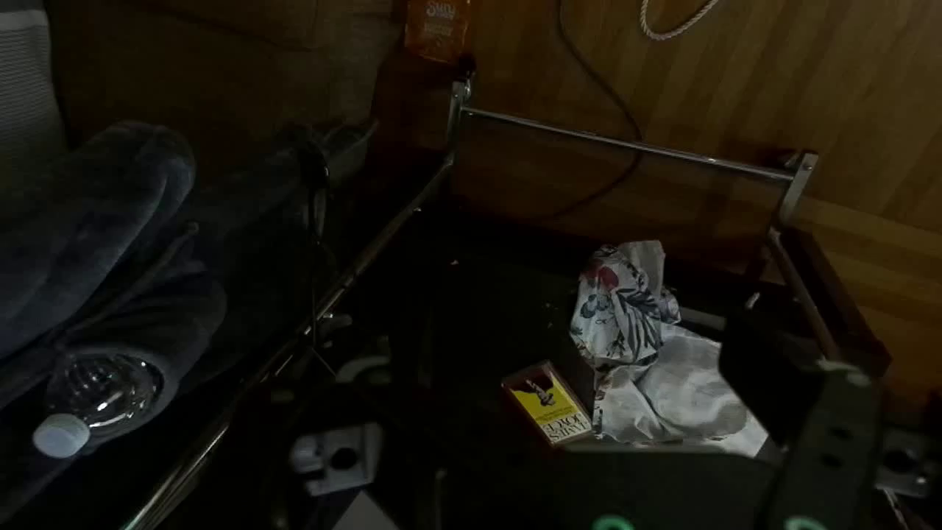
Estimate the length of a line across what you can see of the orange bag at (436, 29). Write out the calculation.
Real span ≈ 12.5 cm
Endpoints: (406, 26), (465, 32)
Span in the image = √((465 - 406)² + (32 - 26)²) = 59 px
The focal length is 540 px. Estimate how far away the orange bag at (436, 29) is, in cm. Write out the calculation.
Depth = focal length × real span / span in the image = 540 × 12.5 / 59 = 114.4 cm
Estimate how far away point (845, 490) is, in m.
0.078
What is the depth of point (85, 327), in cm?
41.9
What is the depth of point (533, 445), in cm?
105.8
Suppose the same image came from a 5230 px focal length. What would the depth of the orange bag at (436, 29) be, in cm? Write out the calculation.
Depth = focal length × real span / span in the image = 5230 × 12.5 / 59 = 1108.1 cm
